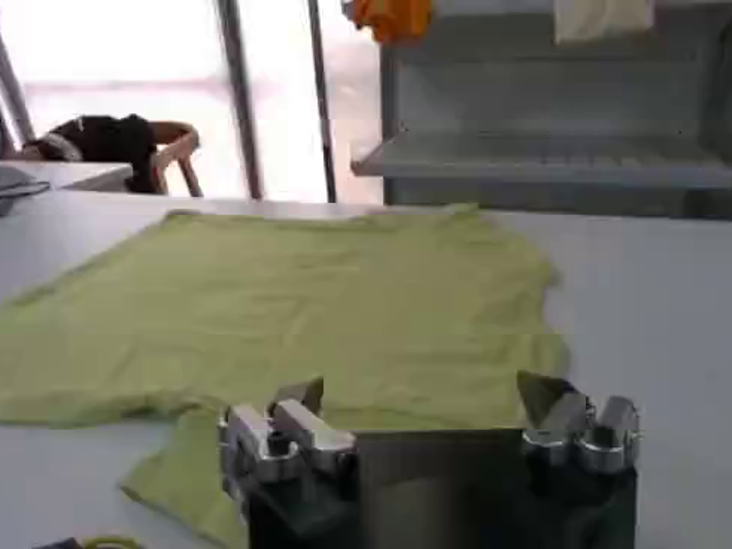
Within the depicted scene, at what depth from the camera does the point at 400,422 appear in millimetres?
299

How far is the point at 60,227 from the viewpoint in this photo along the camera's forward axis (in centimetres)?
73.1

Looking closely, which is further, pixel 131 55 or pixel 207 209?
pixel 131 55

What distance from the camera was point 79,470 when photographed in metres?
0.294

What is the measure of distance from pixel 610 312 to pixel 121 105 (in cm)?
240.4

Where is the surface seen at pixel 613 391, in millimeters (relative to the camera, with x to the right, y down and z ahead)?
(163, 77, 309)

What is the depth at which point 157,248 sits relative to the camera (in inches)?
24.55

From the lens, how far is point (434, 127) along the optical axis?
1.542 m

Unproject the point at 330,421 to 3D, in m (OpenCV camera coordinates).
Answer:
(-0.021, 0.091, 0.307)

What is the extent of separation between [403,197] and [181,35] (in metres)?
1.164

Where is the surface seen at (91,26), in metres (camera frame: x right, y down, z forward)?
(-1.130, -1.028, 2.166)

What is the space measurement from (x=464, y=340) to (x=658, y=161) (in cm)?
99.4

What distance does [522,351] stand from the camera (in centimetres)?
35.3

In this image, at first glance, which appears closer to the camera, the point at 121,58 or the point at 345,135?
the point at 345,135

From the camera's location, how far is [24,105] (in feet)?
8.035

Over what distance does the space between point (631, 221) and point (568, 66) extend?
0.939 metres

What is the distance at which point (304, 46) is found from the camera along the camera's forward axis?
183.8cm

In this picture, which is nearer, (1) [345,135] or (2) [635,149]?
(2) [635,149]

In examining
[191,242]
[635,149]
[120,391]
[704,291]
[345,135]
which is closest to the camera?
[120,391]

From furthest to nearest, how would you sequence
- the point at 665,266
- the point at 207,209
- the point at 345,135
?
the point at 345,135 > the point at 207,209 > the point at 665,266

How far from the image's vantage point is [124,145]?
6.538 feet

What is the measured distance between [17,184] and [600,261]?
103.0 cm

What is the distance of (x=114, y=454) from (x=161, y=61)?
2172mm
